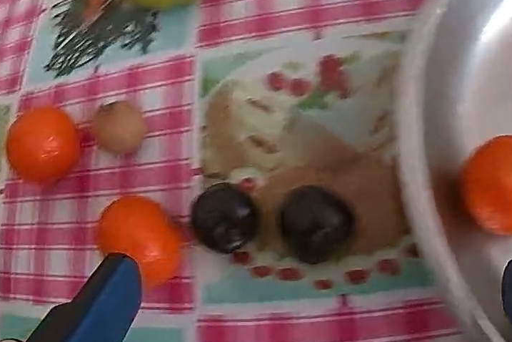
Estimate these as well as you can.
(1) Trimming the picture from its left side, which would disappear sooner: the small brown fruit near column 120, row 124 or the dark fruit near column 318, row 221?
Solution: The small brown fruit.
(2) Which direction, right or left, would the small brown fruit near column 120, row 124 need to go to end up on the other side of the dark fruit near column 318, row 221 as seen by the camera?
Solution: Right.
